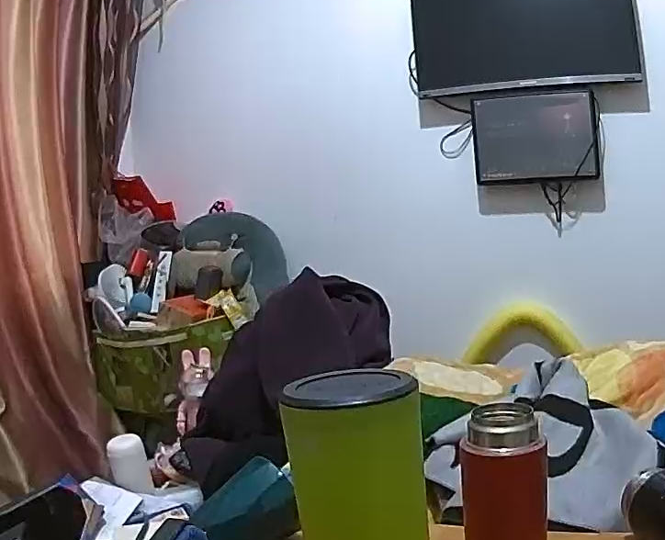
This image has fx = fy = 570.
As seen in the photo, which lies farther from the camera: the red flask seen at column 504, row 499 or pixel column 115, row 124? Pixel column 115, row 124
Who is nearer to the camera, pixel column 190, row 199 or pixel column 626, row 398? Pixel column 626, row 398
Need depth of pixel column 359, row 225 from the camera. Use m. ~2.07 m
